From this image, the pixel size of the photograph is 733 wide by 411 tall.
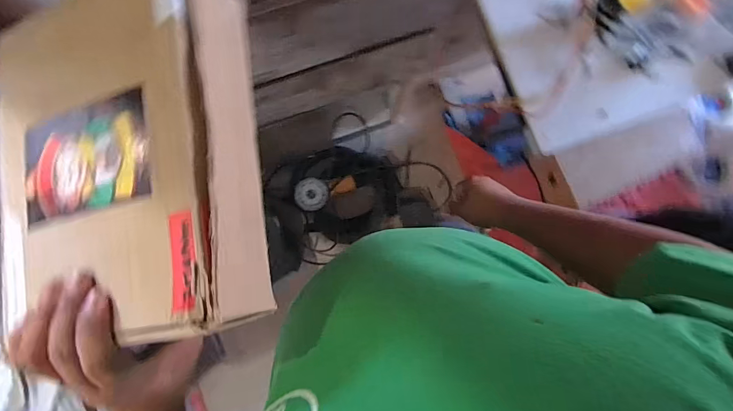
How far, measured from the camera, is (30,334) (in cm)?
27.6

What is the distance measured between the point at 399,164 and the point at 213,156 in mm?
1223

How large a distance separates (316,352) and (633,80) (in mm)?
727

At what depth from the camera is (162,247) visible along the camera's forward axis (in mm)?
263

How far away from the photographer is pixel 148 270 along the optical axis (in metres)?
0.263

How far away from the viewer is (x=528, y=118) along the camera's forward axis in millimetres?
682

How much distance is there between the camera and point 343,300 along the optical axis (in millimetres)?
333

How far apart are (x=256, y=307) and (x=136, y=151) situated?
0.133 metres

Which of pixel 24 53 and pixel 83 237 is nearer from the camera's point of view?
pixel 83 237

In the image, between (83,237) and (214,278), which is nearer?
(214,278)

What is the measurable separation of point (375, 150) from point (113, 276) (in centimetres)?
120.0

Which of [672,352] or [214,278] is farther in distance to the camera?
[214,278]

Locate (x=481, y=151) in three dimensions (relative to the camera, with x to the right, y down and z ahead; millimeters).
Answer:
(406, -188, 1389)

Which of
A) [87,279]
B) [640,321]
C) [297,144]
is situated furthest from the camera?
[297,144]

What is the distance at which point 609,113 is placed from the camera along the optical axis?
0.698 metres

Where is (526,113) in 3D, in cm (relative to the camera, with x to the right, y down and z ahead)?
(27.8, -15.8, 68.5)

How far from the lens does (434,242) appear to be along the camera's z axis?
372mm

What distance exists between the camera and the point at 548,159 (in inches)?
51.86

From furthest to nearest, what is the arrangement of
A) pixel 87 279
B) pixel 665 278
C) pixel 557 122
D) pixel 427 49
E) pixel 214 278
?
pixel 427 49 > pixel 557 122 > pixel 665 278 > pixel 87 279 > pixel 214 278

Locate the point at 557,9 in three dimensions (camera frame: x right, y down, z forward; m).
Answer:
(0.336, -0.343, 0.699)

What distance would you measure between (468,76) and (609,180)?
610mm

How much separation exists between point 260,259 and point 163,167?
88mm

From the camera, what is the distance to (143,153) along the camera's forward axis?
0.912ft
